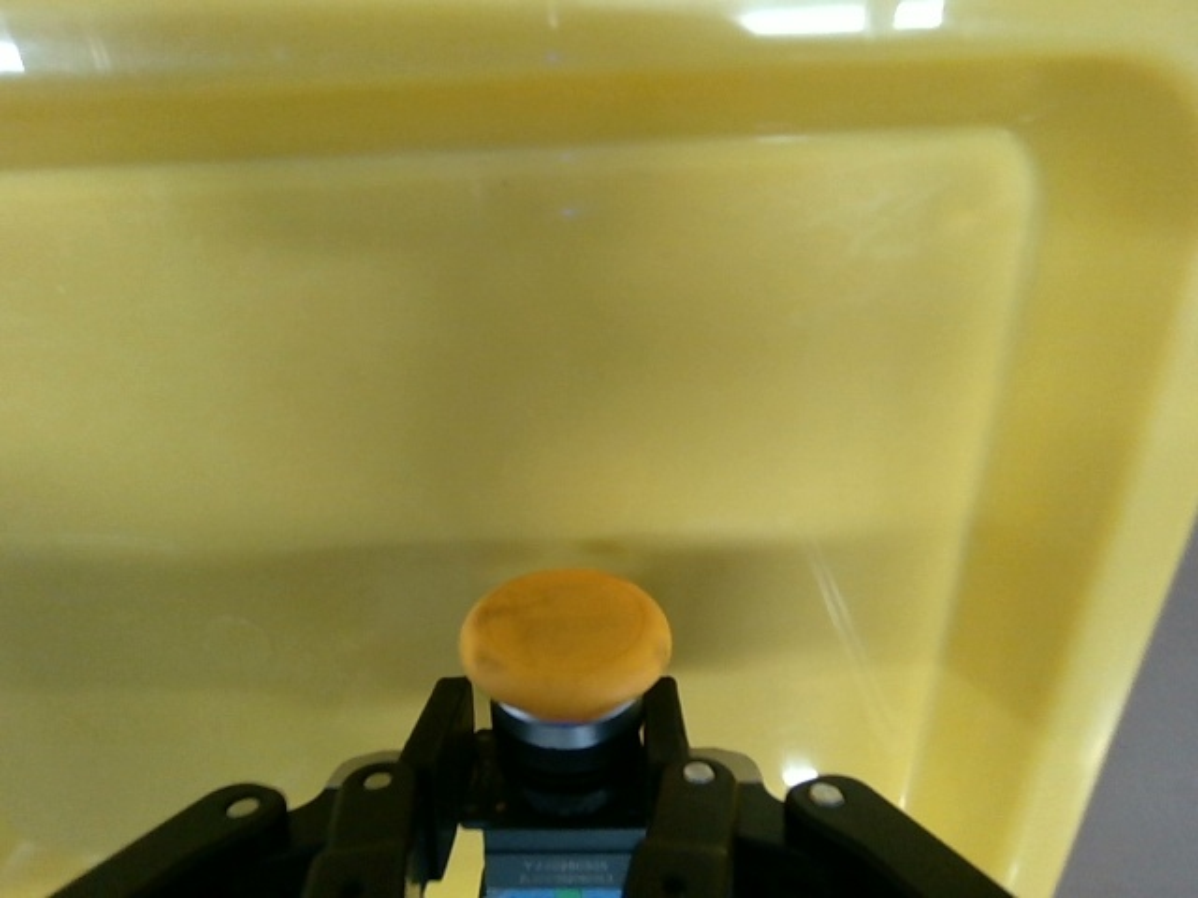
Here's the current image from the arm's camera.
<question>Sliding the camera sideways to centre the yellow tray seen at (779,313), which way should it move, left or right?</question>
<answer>Right</answer>
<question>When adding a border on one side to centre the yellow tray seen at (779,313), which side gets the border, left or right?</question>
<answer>Right</answer>
